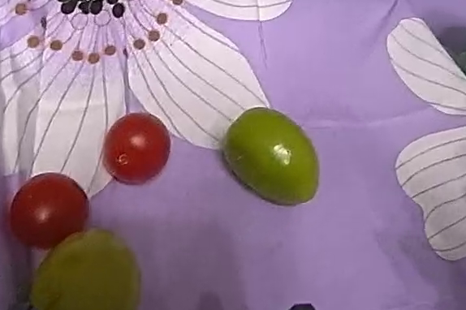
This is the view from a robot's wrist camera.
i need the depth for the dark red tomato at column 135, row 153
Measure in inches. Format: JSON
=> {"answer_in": 7.6}
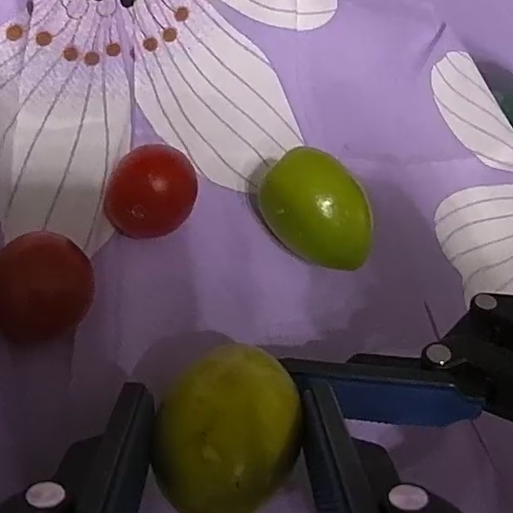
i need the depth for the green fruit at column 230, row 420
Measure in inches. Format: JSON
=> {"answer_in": 4.0}
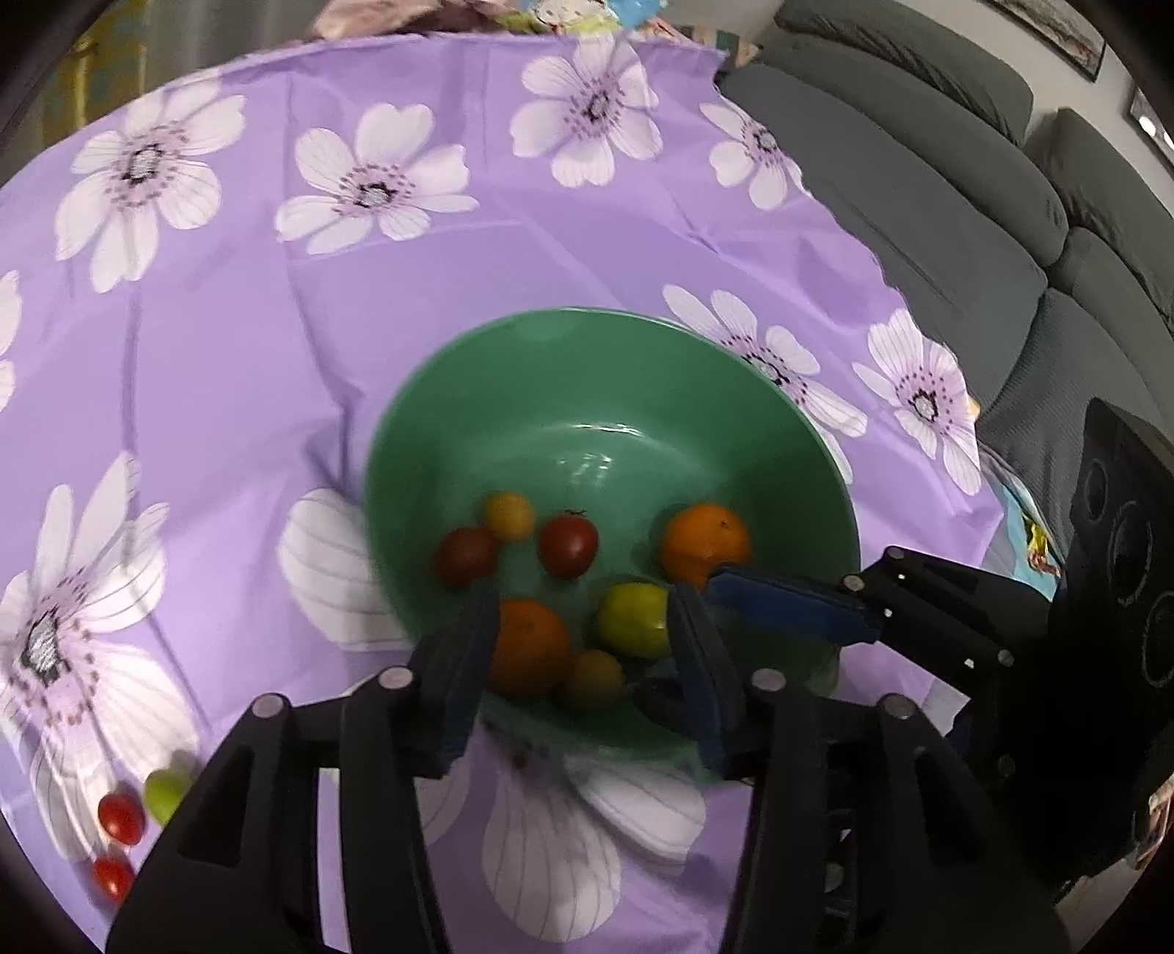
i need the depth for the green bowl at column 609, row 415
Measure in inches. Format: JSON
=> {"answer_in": 10.2}
